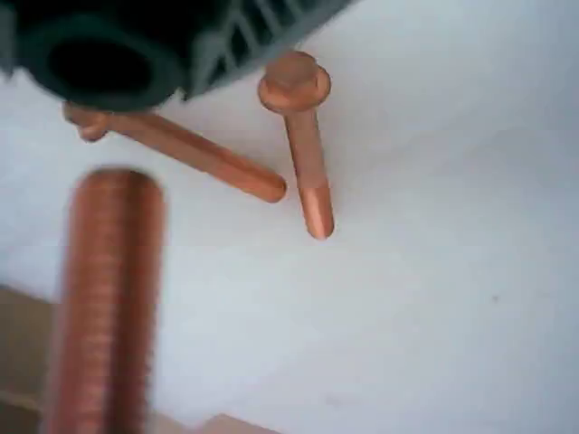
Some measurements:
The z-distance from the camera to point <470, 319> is 0.288 metres.
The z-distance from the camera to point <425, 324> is 0.291 metres.
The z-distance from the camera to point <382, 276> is 0.284 metres.
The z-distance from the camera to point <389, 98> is 0.233 metres.
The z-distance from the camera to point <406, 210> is 0.261 metres.
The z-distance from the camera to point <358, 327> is 0.298 metres.
